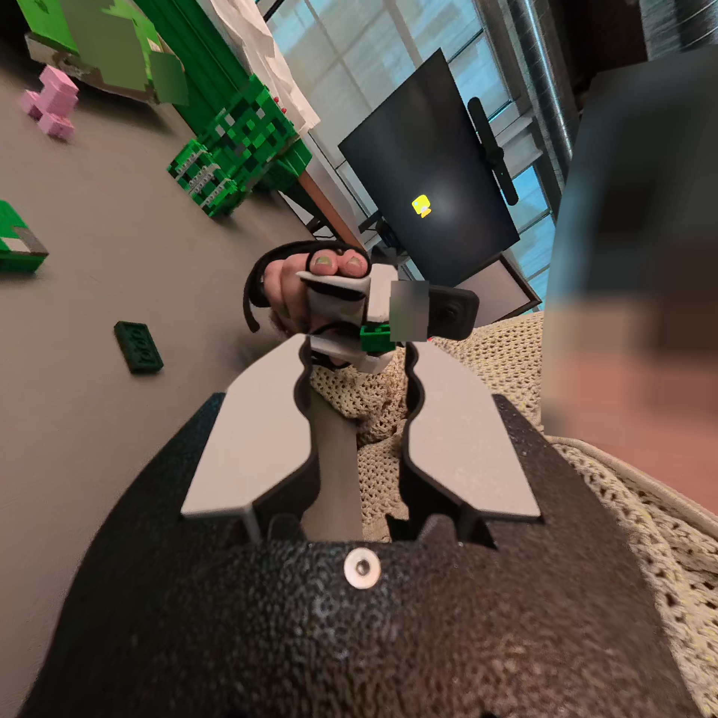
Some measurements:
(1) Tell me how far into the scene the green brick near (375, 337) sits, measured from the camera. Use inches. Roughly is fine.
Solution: 5 in
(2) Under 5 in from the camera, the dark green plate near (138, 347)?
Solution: No
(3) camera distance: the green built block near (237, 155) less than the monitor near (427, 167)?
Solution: Yes
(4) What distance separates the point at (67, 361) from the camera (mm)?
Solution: 153 mm
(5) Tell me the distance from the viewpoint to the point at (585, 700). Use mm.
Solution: 38 mm
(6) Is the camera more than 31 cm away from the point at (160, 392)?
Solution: No
